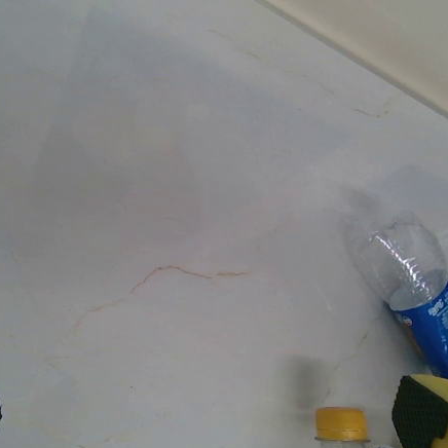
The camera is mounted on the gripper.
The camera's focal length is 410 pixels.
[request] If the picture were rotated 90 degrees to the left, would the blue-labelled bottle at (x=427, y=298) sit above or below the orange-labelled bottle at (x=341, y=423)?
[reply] above
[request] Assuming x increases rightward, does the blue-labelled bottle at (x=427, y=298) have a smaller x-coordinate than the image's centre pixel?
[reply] no
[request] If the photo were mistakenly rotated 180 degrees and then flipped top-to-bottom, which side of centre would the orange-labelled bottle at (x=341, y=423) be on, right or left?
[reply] left
